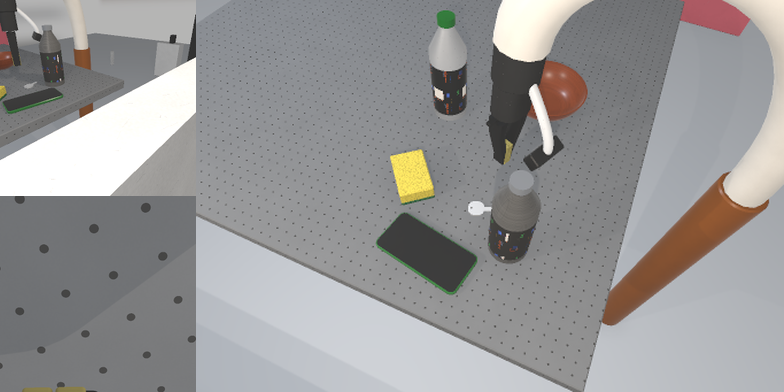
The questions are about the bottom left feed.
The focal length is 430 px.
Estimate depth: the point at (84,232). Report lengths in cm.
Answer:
about 13.7 cm
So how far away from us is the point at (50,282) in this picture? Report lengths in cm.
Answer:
about 14.4 cm
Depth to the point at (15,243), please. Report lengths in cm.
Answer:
about 13.8 cm
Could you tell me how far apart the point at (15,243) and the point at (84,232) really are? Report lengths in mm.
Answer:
about 22 mm
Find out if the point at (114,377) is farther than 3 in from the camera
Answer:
yes
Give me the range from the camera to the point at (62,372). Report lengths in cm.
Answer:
about 16.1 cm
